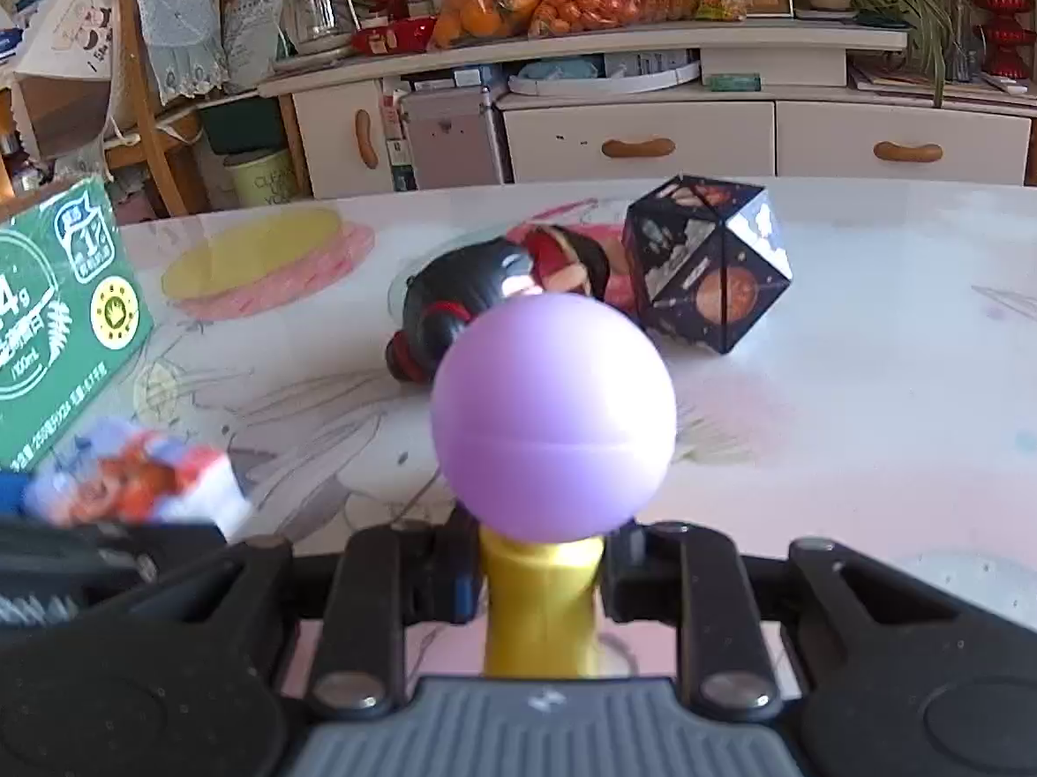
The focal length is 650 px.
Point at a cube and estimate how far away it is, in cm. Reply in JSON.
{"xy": [703, 244], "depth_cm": 21.1}
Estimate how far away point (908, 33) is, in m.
0.946
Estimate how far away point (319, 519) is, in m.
0.195
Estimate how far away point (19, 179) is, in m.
1.239
